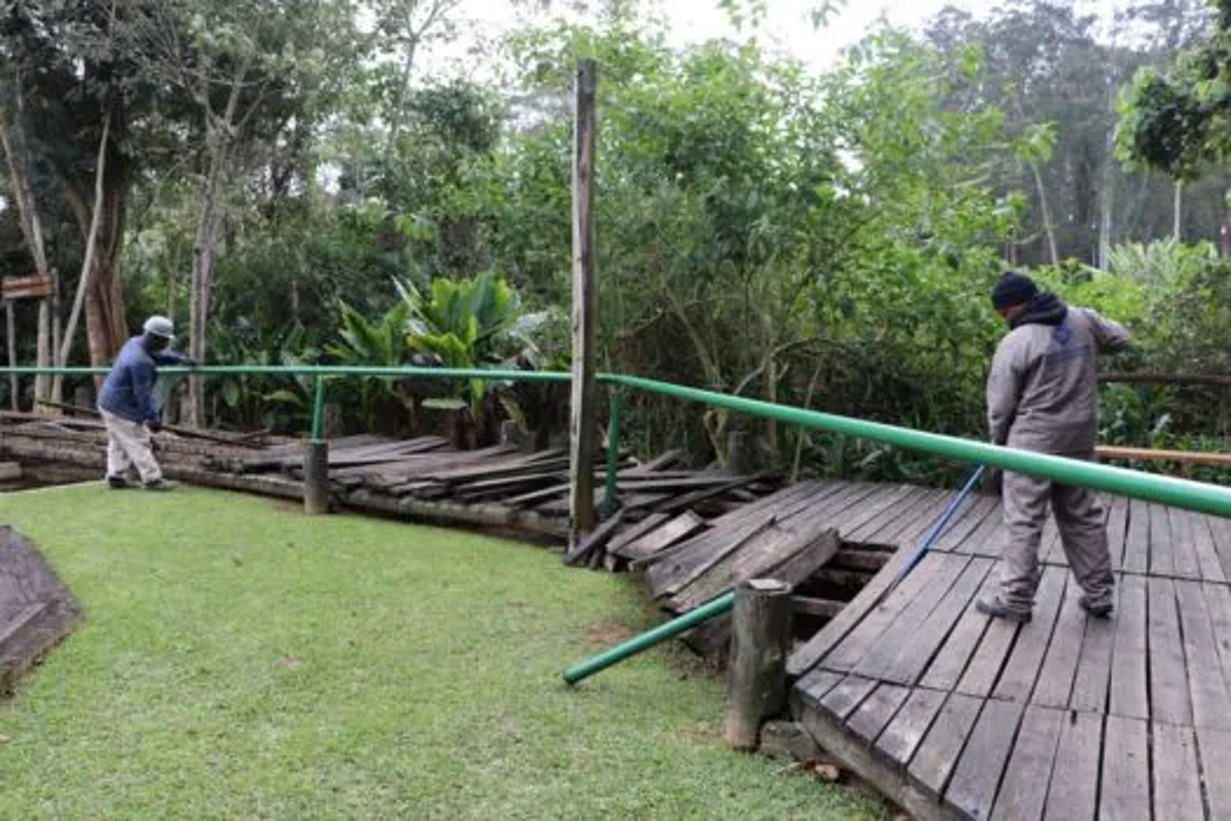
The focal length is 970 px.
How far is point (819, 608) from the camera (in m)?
4.457
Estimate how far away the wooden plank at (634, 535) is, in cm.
551.0
